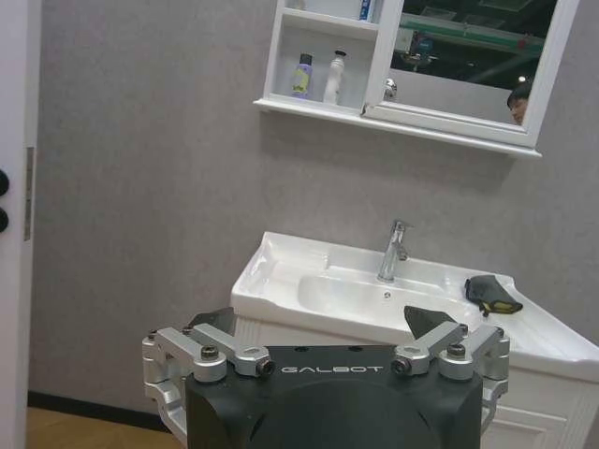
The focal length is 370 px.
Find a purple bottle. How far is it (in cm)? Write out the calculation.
Location: (302, 74)
Edges: (299, 98), (306, 53)
Size in pixels = √((306 − 299)² + (98 − 53)²) = 46 px
True size ≈ 12.1 cm
Depth = focal length × true size ÷ size in pixels = 370 × 12.1 ÷ 46 = 97.3 cm
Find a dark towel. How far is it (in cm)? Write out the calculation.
Location: (485, 292)
Edges: (472, 278), (506, 313)
Size in pixels = √((506 − 472)² + (313 − 278)²) = 49 px
True size ≈ 13.5 cm
Depth = focal length × true size ÷ size in pixels = 370 × 13.5 ÷ 49 = 101.9 cm
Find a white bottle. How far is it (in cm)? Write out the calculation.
Location: (335, 72)
Edges: (330, 102), (339, 51)
Size in pixels = √((339 − 330)² + (102 − 51)²) = 52 px
True size ≈ 14.1 cm
Depth = focal length × true size ÷ size in pixels = 370 × 14.1 ÷ 52 = 100.3 cm
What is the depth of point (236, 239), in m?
1.196
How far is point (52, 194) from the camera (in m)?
1.201
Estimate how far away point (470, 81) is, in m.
1.003
